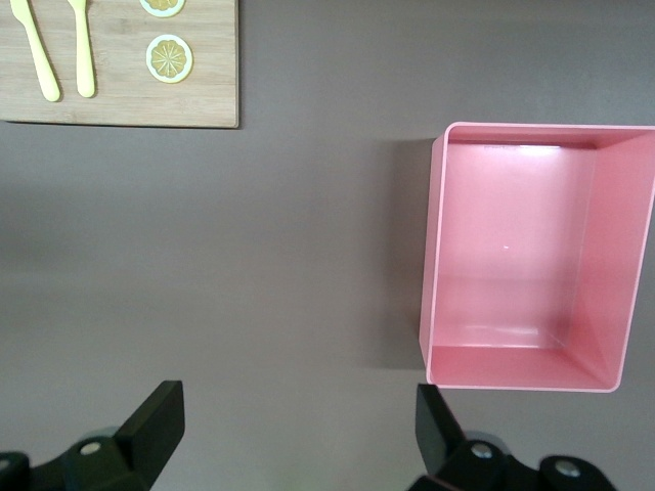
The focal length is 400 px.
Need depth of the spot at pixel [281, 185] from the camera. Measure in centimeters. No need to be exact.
around 55 centimeters
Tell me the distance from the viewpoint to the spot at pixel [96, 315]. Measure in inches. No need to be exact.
around 23 inches
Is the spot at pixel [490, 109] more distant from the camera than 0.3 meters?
yes
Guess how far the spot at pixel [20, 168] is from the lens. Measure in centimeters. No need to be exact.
around 55 centimeters
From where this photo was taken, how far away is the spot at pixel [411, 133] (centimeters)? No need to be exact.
around 53 centimeters
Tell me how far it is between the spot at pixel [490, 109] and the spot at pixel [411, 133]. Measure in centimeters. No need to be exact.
around 11 centimeters
